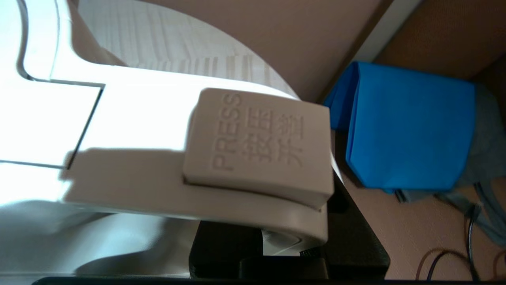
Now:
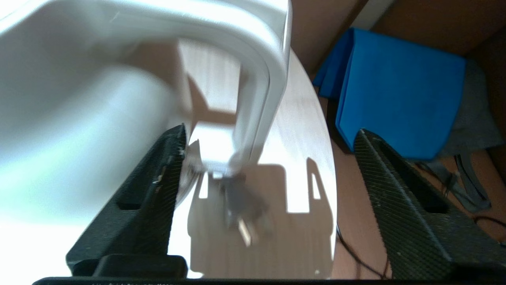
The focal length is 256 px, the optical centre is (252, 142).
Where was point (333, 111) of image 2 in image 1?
[342, 145]
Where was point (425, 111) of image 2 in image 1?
[438, 140]
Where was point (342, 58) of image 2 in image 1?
[348, 90]
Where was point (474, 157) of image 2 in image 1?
[495, 184]
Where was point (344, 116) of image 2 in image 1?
[354, 150]
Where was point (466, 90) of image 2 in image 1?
[478, 115]
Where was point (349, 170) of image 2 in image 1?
[363, 205]
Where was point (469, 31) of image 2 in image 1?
[475, 56]
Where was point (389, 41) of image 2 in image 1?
[394, 72]
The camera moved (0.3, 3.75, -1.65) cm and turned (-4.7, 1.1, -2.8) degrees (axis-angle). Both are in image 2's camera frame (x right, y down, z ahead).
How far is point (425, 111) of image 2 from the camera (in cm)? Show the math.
In image 1: (438, 140)
Lens distortion: small
Without the rotation = (438, 140) rotated by (4.7, -1.1, 2.8) degrees = (431, 128)
Shift in y = 128 - 111 = 17 px
Pixels from centre = 128 - 142 = -14 px
Depth = (focal length * move down - pixels from centre * move ahead) / shift = (256 * 3.75 - (-14) * (-1.65)) / 17 = (960 - 23.1) / 17 = 936.9 / 17 = 55.1 cm
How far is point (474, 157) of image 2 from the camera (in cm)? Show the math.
In image 1: (495, 184)
Lens distortion: too large to triangulate
Depth ≈ 59.7 cm
